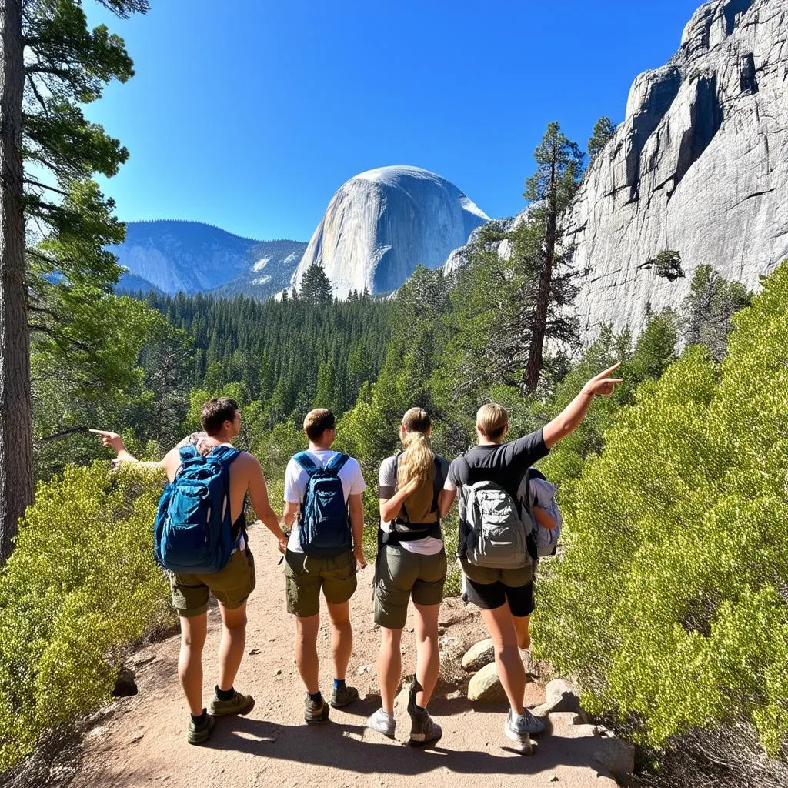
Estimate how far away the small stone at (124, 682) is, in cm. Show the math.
Endpoints: (124, 666), (124, 697)
Actual size ≈ 32.0 cm
Size in pixels = 697 − 666 = 31 px
Focal length ≈ 430 px
Depth = focal length × actual size / size in pixels = 430 × 32.0 / 31 = 443.9 cm
